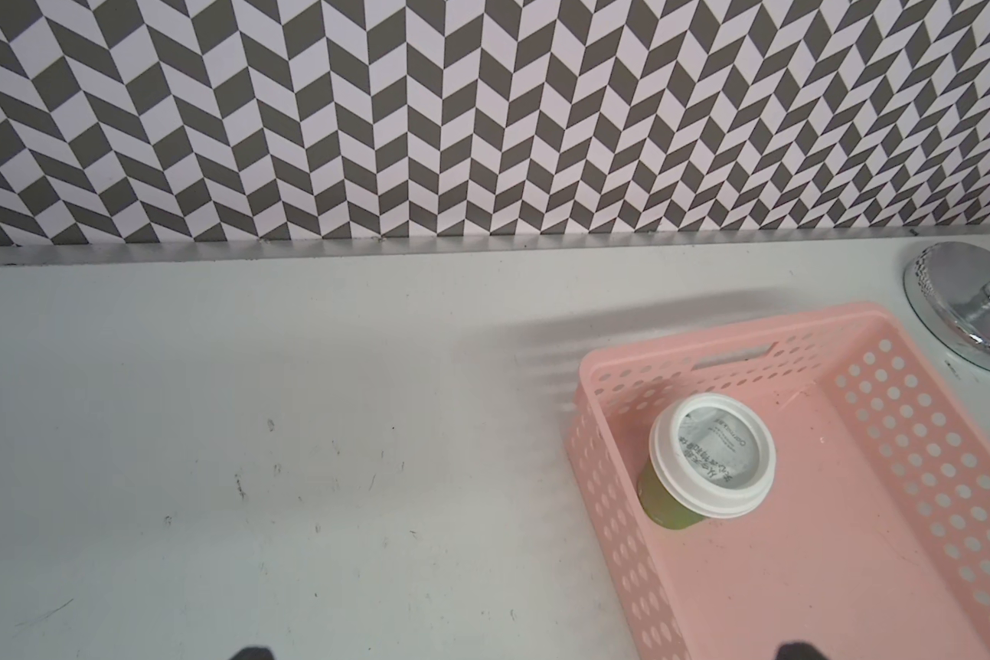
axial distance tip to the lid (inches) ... 7.5
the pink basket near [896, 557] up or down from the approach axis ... down
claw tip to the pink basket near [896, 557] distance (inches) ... 15.9
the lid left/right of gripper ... right
